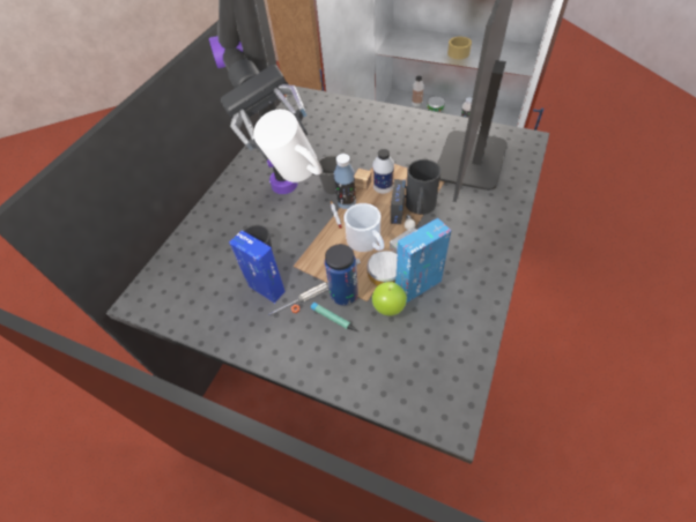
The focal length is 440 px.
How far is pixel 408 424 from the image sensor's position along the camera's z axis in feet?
2.682

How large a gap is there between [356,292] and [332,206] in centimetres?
29.3

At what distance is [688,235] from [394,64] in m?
1.565

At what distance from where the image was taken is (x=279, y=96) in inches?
31.24

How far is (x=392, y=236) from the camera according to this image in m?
1.087

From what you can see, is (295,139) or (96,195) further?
(96,195)

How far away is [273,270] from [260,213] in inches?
11.58

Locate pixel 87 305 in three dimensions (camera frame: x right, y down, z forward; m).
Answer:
(-0.617, 0.105, 1.027)

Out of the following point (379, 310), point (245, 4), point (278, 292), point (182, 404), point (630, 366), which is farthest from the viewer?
point (630, 366)

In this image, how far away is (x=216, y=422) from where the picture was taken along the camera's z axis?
1.788ft

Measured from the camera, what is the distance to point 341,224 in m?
1.120

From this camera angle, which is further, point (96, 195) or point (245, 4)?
point (96, 195)

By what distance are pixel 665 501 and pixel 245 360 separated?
140.0 cm

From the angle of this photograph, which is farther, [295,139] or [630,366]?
[630,366]

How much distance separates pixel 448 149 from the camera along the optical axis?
1.253 meters

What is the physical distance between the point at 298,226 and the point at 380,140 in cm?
40.4

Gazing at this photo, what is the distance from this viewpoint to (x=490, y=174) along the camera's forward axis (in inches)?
46.49

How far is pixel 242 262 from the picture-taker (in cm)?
93.1

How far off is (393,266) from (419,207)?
0.169 m

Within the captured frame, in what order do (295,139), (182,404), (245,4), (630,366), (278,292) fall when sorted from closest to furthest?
(182,404) → (295,139) → (245,4) → (278,292) → (630,366)

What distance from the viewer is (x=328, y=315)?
3.117 ft

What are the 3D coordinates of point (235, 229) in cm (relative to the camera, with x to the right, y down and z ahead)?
(-29.5, -8.3, 113.7)

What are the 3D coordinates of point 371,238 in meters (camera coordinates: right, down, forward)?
(0.056, -0.053, 1.030)
